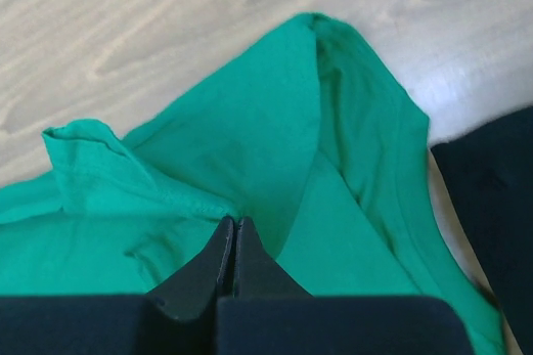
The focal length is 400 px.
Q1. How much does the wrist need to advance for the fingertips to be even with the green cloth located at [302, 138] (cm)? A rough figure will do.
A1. About 10 centimetres.

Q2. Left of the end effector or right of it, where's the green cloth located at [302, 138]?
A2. Right.

